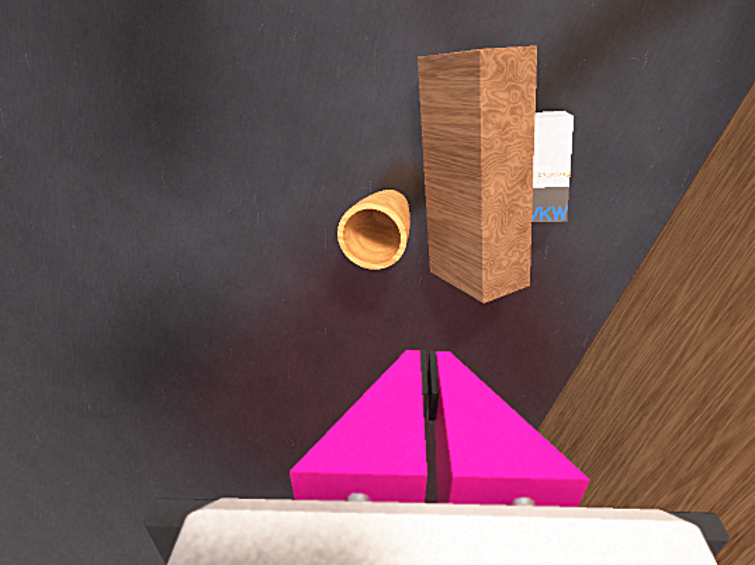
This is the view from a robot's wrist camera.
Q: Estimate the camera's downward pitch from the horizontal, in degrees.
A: approx. 61°
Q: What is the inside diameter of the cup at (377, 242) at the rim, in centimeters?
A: approx. 4.4 centimetres
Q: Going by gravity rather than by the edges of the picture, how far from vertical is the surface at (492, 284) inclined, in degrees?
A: approx. 51°
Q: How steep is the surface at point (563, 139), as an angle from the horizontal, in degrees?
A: approx. 0°
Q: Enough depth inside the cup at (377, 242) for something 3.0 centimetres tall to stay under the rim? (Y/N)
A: Y
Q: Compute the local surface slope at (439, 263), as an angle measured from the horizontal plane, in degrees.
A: approx. 51°
